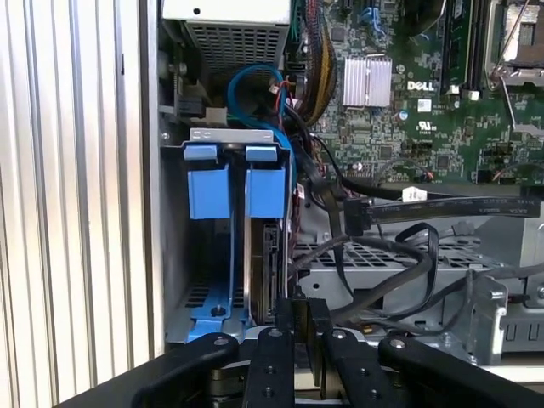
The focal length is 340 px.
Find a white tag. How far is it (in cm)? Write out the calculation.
Pixel: (412, 191)
Opposite edges: (402, 194), (427, 194)
Span in the image = 427 - 402 = 25 px
Real span ≈ 1.3 cm
Depth = focal length × real span / span in the image = 340 × 1.3 / 25 = 17.7 cm
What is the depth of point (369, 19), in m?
0.298
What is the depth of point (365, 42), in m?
0.306
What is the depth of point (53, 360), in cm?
35.3
